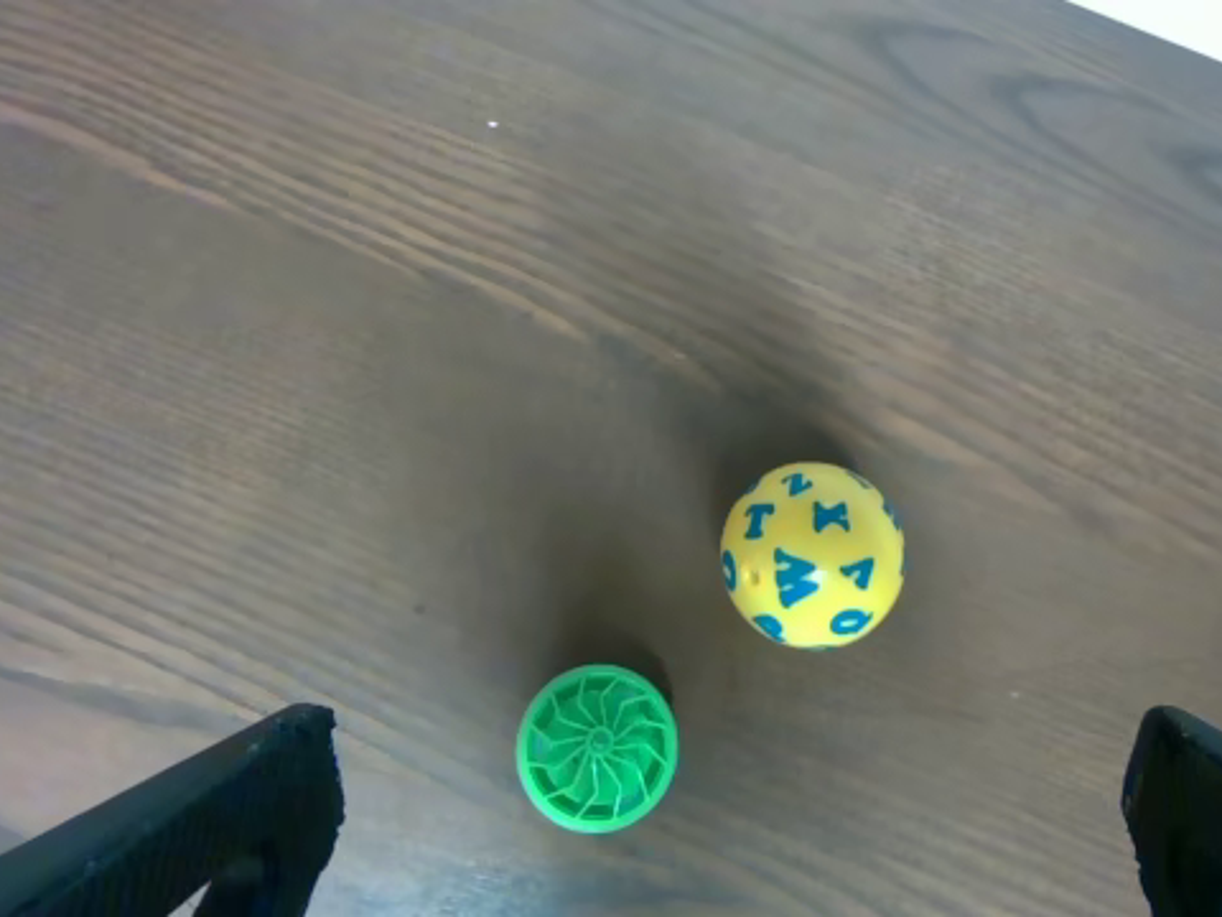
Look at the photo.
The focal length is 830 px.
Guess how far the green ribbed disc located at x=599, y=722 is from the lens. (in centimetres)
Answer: The green ribbed disc located at x=599, y=722 sits about 26.6 cm away.
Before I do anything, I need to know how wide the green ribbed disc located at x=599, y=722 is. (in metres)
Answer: It's about 0.050 m across.
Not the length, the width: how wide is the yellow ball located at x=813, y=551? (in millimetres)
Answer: About 60 mm, judging by the image.
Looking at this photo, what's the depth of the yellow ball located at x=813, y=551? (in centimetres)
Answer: The yellow ball located at x=813, y=551 sits about 26.4 cm away.
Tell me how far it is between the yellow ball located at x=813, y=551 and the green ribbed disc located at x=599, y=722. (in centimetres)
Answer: Estimated: 8.8 cm.
